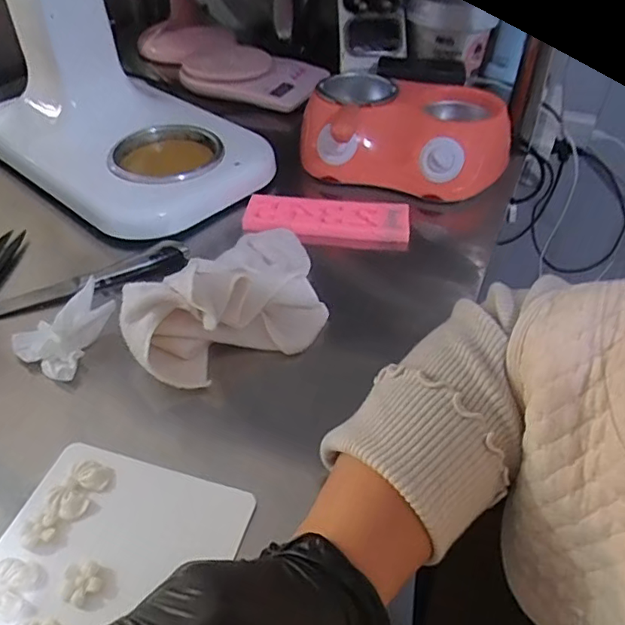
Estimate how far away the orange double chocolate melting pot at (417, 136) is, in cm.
66.4
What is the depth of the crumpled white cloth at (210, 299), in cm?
47.9
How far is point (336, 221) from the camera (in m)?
0.58
